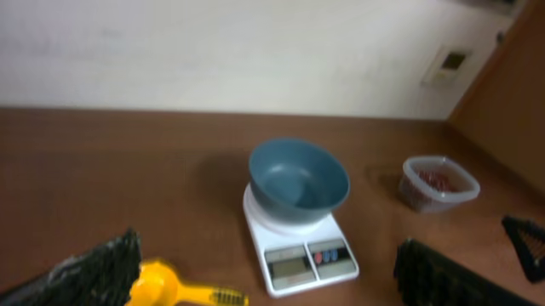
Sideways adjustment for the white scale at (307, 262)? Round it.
For the white scale at (307, 262): 5 centimetres right.

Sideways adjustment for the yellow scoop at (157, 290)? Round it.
For the yellow scoop at (157, 290): 15 centimetres left.

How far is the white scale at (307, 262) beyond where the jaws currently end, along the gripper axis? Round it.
I'd say 23 centimetres.

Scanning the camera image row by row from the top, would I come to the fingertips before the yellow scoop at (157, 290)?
Yes.

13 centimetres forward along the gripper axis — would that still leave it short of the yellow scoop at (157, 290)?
Yes

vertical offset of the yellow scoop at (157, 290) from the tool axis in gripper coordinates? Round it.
It's 24 centimetres down in the gripper's frame.

